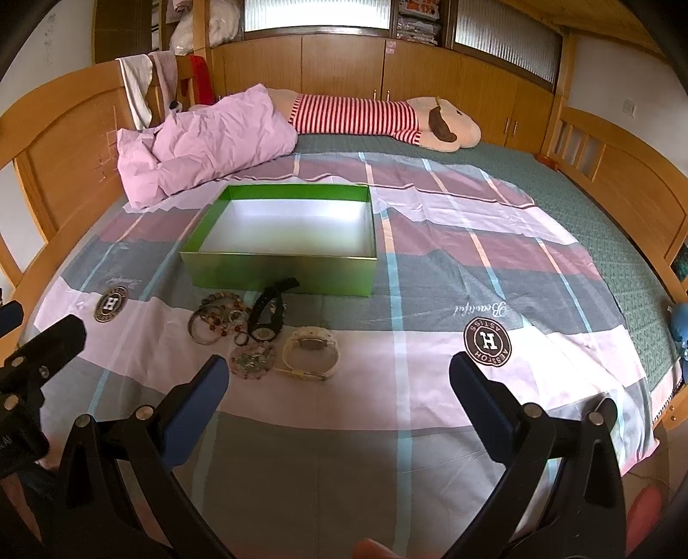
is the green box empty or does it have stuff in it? the green box is empty.
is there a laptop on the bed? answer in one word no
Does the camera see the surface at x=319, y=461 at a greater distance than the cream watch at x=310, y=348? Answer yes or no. No
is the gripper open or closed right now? the gripper is open.
